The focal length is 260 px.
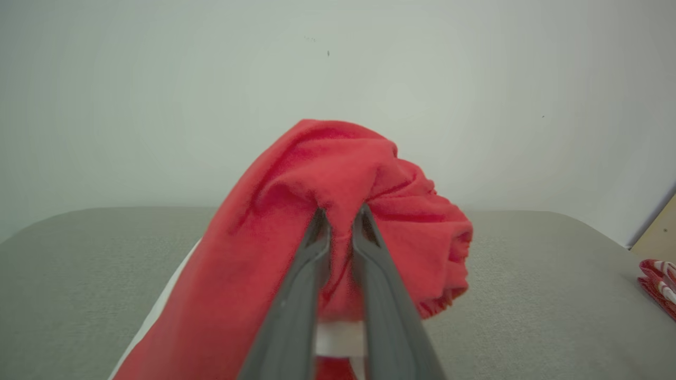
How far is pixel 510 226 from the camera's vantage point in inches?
19.20

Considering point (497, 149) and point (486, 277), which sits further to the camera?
point (497, 149)

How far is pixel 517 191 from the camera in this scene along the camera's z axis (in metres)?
0.68

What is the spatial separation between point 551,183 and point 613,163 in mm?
215

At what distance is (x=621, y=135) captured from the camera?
663 millimetres

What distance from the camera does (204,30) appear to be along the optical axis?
1.278 feet

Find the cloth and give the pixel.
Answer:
(327, 195)

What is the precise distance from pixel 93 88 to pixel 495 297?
0.66 meters

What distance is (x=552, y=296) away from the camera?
0.32 meters

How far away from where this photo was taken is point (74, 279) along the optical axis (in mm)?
258

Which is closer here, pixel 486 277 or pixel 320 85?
pixel 486 277

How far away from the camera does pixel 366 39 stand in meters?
0.44

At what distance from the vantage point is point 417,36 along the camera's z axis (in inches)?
17.96

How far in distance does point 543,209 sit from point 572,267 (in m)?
0.42

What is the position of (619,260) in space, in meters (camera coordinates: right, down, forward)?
(0.513, 0.108, 0.441)

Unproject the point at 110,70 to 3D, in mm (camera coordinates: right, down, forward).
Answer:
(-358, -207, 385)

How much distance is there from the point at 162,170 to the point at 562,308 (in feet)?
2.15

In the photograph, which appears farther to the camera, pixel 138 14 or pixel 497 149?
pixel 497 149
